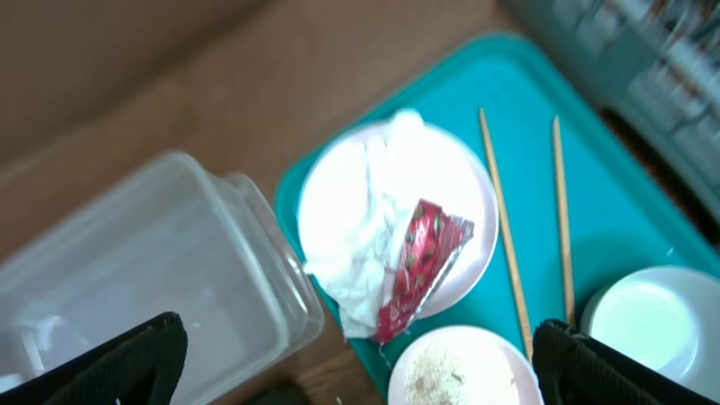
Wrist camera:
Moving the teal tray near <633, 234> over to the white napkin near <356, 273> requires a horizontal shift in the frame to the left.
Shifting the white napkin near <356, 273> onto where the red wrapper near <439, 234> is means going, along the camera's axes, 7.6 cm right, 3.8 cm up and 1.0 cm back.
